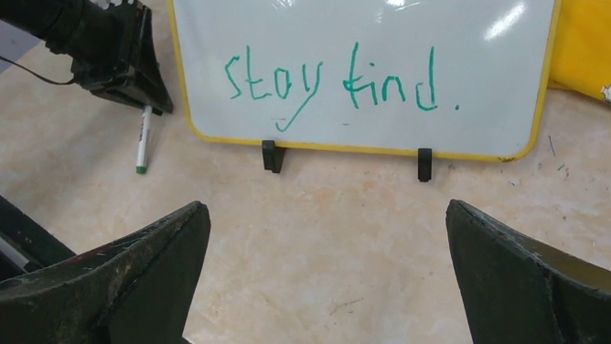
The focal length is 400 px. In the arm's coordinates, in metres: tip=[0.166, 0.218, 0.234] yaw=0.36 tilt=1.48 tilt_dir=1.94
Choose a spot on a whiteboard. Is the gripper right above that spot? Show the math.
Whiteboard: pixel (363, 38)
Where the gripper would land: (372, 329)
Offset right in the picture ≈ 0.012 m, ignoring height (the point only appears left of the landing spot because of the viewpoint)
Offset up in the picture ≈ 0.218 m
Picture right, in the arm's axes = (cos(yaw), sin(yaw)) = (cos(0.36), sin(0.36)) = (0.936, 0.352)
Picture up, in the arm's axes = (-sin(yaw), cos(yaw)) = (-0.352, 0.936)
Move = offset right × picture right + offset up × picture up = 0.012 × (0.936, 0.352) + 0.218 × (-0.352, 0.936) = (-0.066, 0.208) m
Goal = tip + move = (0.166, 0.218) + (-0.066, 0.208) = (0.100, 0.426) m
Length of the move = √((-0.066)² + 0.208²) = 0.218 m
Lined up (within 0.02 m)? 0.218 ≥ 0.02, so no
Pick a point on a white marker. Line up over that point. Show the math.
White marker: pixel (148, 109)
Where the gripper would land: (372, 329)
Offset right in the picture ≈ -0.250 m
Offset up in the picture ≈ 0.244 m
Picture right, in the arm's axes = (cos(yaw), sin(yaw)) = (cos(0.36), sin(0.36)) = (0.936, 0.352)
Picture up, in the arm's axes = (-sin(yaw), cos(yaw)) = (-0.352, 0.936)
Move = offset right × picture right + offset up × picture up = -0.250 × (0.936, 0.352) + 0.244 × (-0.352, 0.936) = (-0.320, 0.140) m
Goal = tip + move = (0.166, 0.218) + (-0.320, 0.140) = (-0.154, 0.358) m
Length of the move = √((-0.320)² + 0.140²) = 0.349 m
Lined up before the move (within 0.02 m)? 0.349 ≥ 0.02, so no
